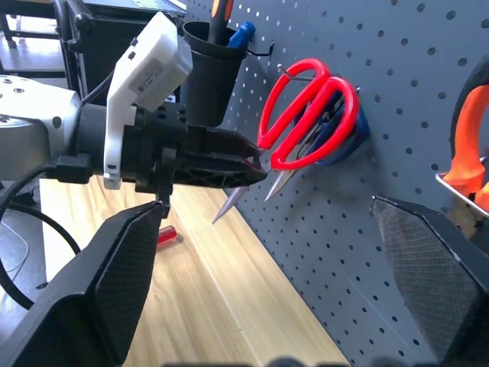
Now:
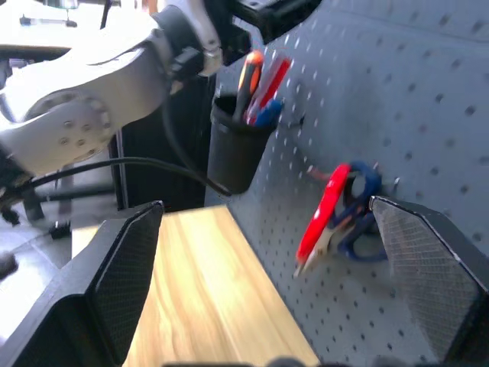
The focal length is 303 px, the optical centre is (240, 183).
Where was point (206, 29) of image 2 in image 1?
out of view
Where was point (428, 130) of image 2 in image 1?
[386, 34]
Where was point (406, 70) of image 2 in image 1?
out of view
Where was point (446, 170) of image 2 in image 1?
[401, 69]
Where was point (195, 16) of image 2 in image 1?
out of view
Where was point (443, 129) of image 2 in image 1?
[399, 30]
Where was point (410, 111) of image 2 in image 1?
[371, 18]
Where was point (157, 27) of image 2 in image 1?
out of view
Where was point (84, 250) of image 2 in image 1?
on the gripper
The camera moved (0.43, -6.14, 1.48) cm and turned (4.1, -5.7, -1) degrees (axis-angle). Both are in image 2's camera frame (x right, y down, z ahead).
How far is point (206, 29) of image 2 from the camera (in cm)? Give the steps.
Match in image 1: out of view, so can't triangulate
Estimated depth ~ 20.8 cm
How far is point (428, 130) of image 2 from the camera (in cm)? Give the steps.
Match in image 1: (386, 34)
Lens distortion: small
Corrected for the turn = (386, 34) rotated by (-4.1, 5.7, 1) degrees = (422, 56)
Parallax in y = 56 - 130 = -74 px
Pixels from centre = 56 - 183 = -127 px
Depth = (focal length * move down - pixels from centre * move ahead) / parallax = (303 * (-6.14) - (-127) * 1.48) / (-74) = (-1860.42 - (-187.96)) / (-74) = -1672.46 / (-74) = 22.6 cm
